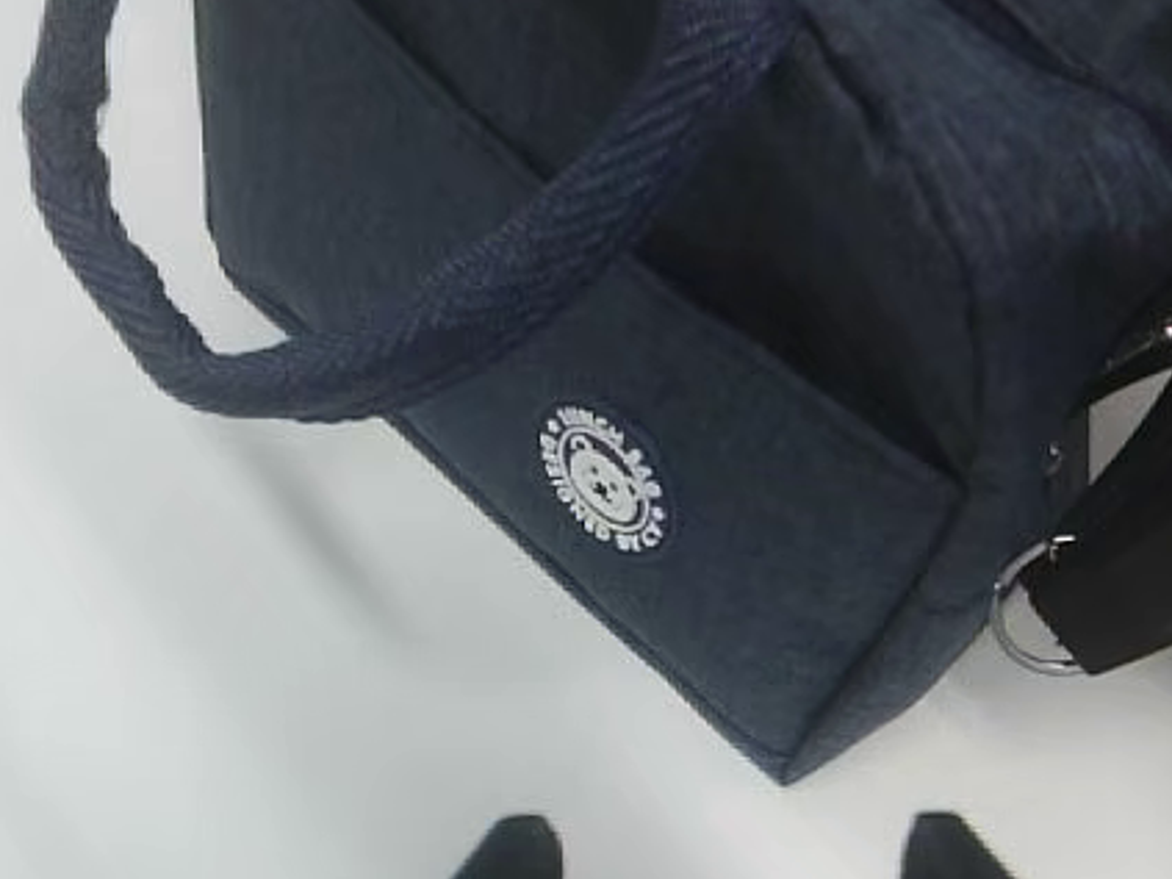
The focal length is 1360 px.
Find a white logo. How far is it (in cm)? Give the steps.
Pixel: (599, 472)
Edges: (546, 422), (663, 539)
Apparent size = sqrt((663 - 546)^2 + (539 - 422)^2) = 165 px
Actual size ≈ 3.4 cm
Distance from the camera = focal length * actual size / apparent size = 1360 * 3.4 / 165 = 28.0 cm
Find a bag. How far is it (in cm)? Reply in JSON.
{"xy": [757, 372], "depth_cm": 23.4}
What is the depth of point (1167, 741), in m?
0.364
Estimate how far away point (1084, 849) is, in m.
0.348
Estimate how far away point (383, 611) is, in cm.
35.7
